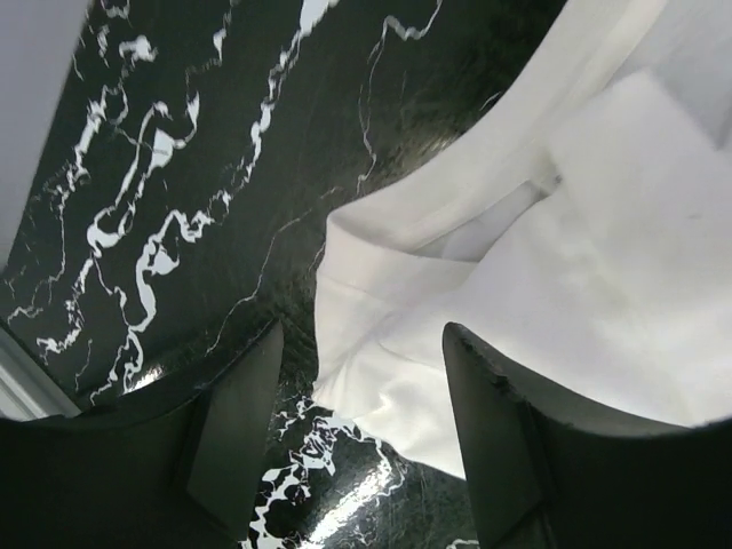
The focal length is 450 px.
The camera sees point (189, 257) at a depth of 24 centimetres.
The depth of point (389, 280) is 19 centimetres.
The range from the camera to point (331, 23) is 18 centimetres.
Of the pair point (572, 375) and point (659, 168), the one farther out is point (572, 375).
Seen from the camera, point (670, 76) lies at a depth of 15 centimetres.
